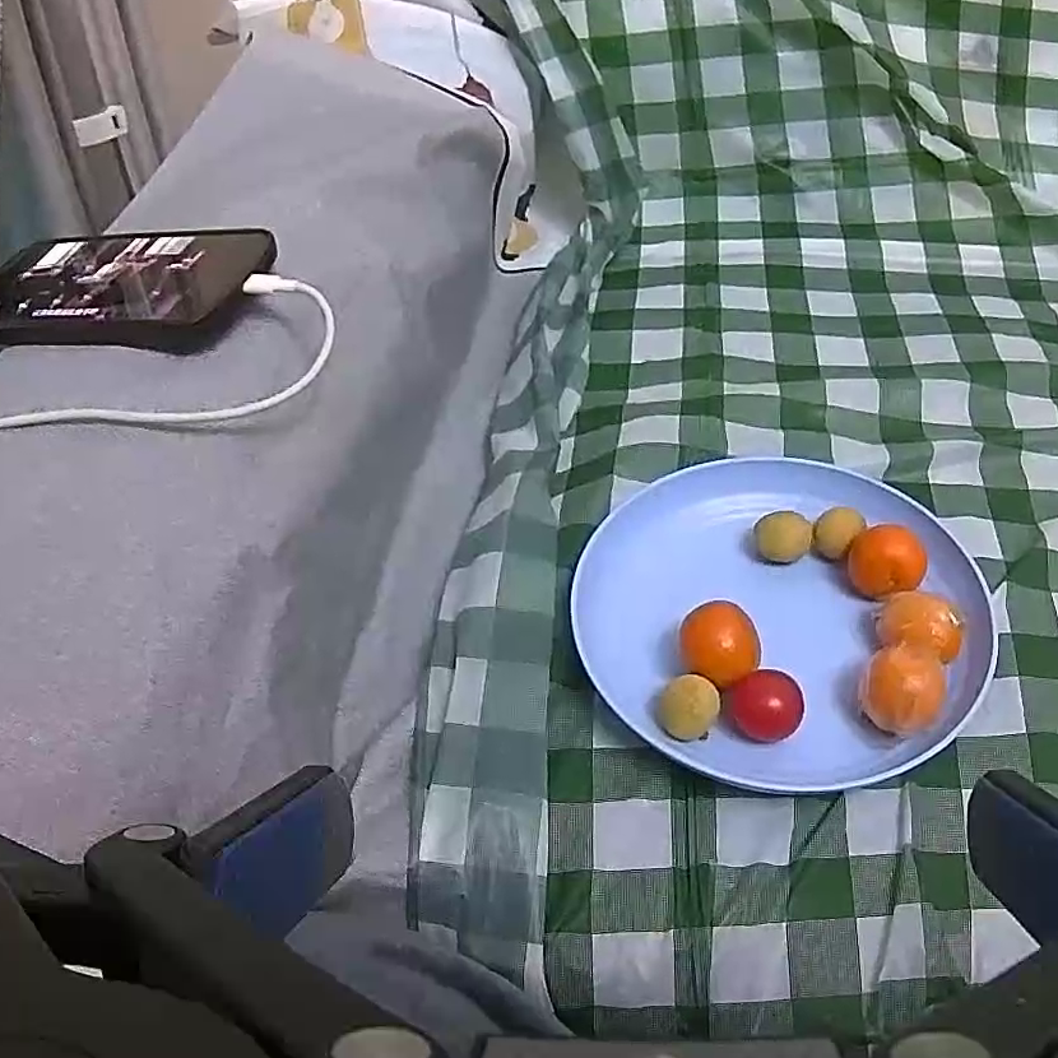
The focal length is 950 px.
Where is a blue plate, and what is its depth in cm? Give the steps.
Position in the image: (674, 551)
Opposite edges: (572, 625), (994, 625)
Apparent span = 994 - 572 = 422 px
Real span ~ 19.5 cm
Depth = focal length * real span / apparent span = 950 * 19.5 / 422 = 43.9 cm
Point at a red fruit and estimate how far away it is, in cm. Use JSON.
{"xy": [766, 706], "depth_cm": 39.3}
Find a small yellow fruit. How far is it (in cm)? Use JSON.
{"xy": [780, 533], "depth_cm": 46.7}
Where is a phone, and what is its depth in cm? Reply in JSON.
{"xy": [65, 292], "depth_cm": 35.0}
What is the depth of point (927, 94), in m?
0.654
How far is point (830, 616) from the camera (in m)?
0.450
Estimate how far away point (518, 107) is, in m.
0.635
